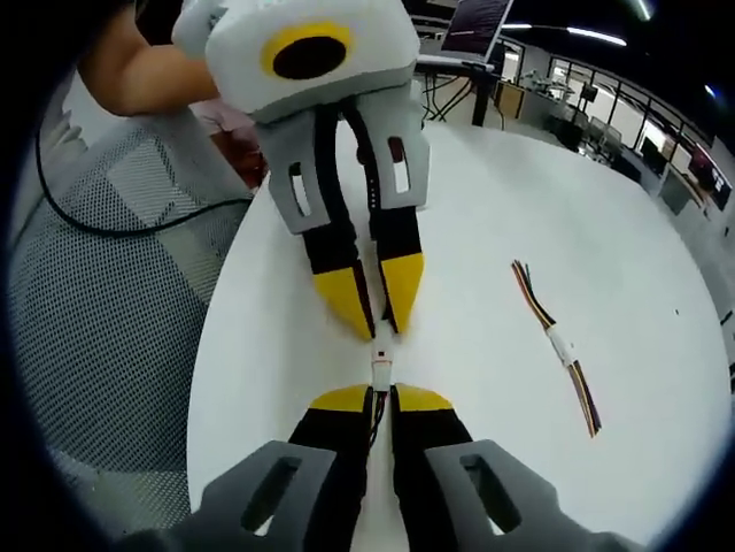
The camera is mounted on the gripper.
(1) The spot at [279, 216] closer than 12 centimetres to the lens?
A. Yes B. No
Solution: B
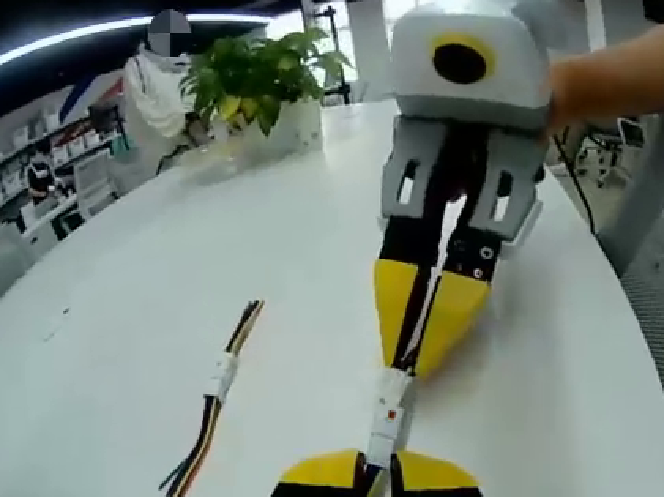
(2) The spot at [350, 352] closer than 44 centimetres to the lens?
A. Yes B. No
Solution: A
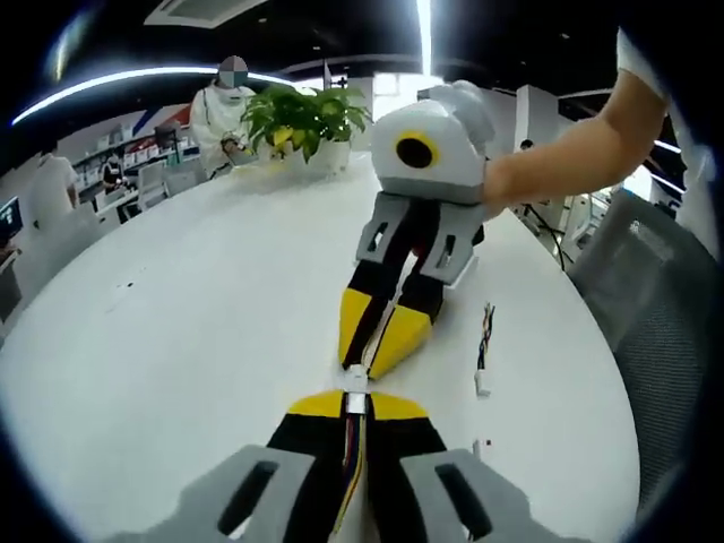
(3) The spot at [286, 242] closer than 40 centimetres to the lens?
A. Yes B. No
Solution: A
